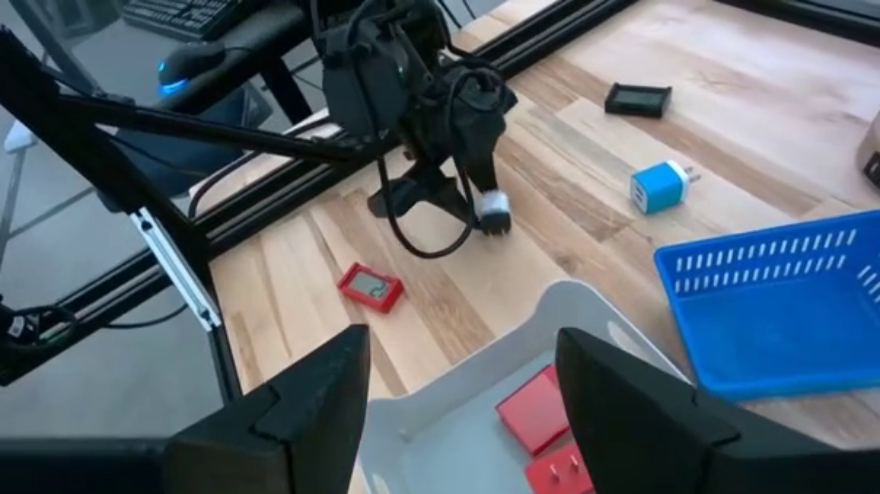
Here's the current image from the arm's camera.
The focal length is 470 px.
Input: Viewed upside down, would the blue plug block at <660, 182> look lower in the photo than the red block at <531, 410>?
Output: yes
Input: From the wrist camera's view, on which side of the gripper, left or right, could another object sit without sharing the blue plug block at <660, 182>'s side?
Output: left
